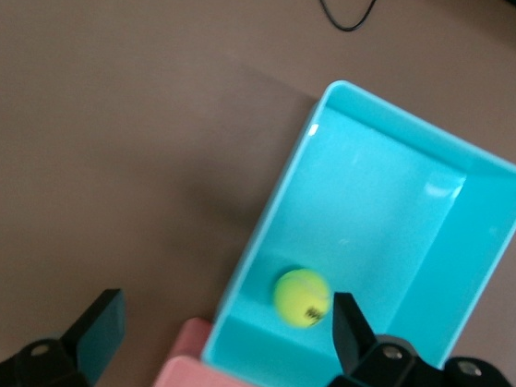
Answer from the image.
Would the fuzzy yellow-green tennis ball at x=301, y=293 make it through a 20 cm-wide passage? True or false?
true

